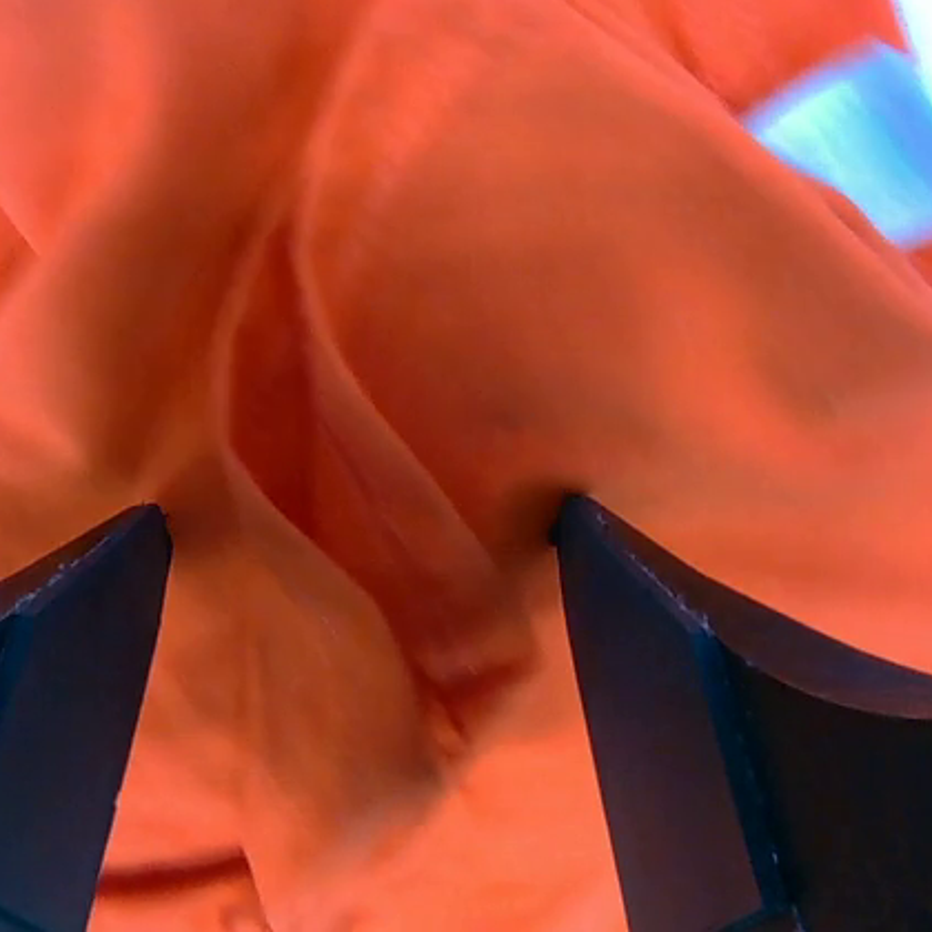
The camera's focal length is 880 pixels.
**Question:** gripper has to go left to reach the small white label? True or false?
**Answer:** false

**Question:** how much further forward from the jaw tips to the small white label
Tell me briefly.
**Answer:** 0.033 m.

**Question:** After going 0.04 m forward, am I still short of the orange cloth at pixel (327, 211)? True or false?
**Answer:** false

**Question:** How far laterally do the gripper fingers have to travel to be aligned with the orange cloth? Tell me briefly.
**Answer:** I'd say 0.004 m to the left.

